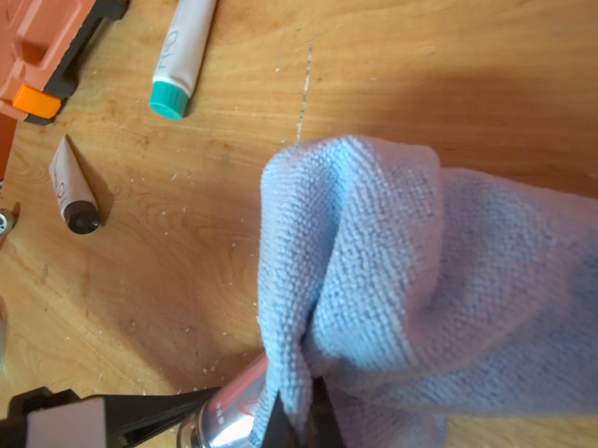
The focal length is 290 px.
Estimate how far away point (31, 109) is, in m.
0.37
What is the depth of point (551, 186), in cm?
13.1
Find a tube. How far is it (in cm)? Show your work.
Position in the image: (185, 42)
Opposite edges: (165, 38), (204, 49)
Size in the image = sqrt((204 - 165)^2 + (49 - 38)^2) = 41 px
Physical size: about 3.3 cm
Distance from the camera = focal length * physical size / size in the image = 290 * 3.3 / 41 = 23.3 cm
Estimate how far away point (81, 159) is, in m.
0.35
